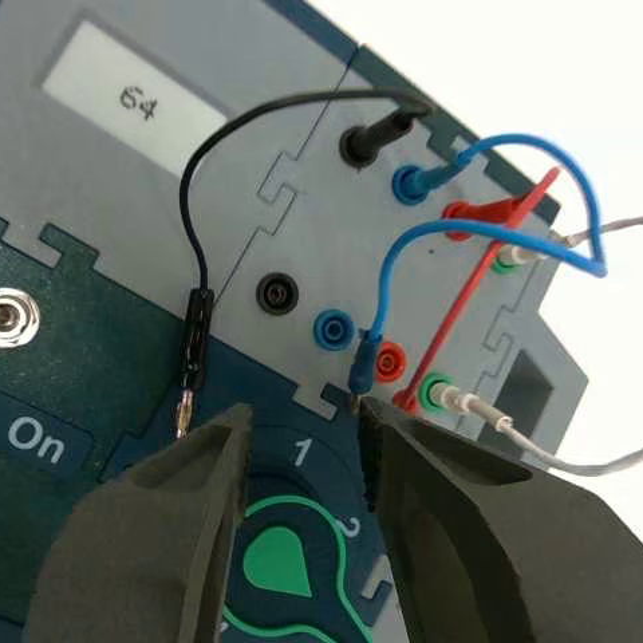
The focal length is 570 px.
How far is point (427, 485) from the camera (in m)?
0.095
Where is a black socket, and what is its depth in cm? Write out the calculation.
Pixel: (277, 291)
Endpoints: (277, 272), (277, 315)
Apparent size = 315 - 272 = 43 px
True size ≈ 1.4 cm
Distance = focal length · true size / apparent size = 570 · 1.4 / 43 = 18.6 cm
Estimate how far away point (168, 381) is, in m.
0.174
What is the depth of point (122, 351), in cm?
17.0
